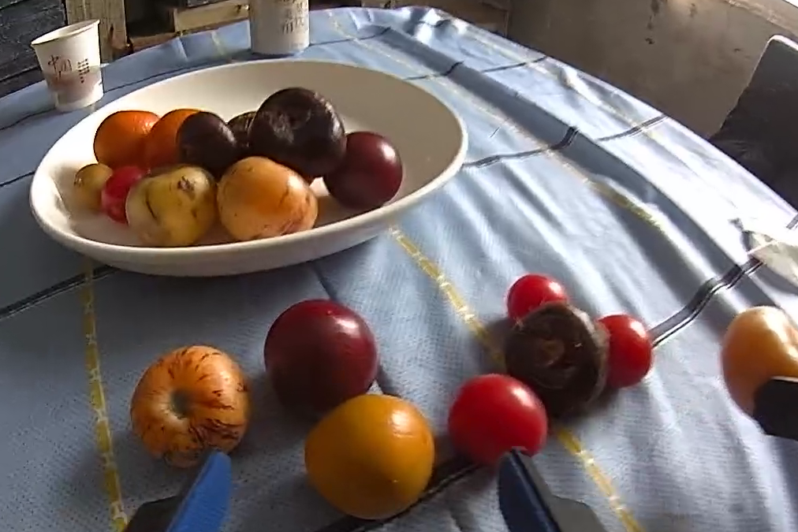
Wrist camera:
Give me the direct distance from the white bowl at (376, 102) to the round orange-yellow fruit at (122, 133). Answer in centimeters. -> 17.6 cm
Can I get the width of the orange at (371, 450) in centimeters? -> 3.6 cm
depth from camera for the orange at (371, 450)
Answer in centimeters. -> 12.9 cm
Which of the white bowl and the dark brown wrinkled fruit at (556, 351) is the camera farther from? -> The white bowl
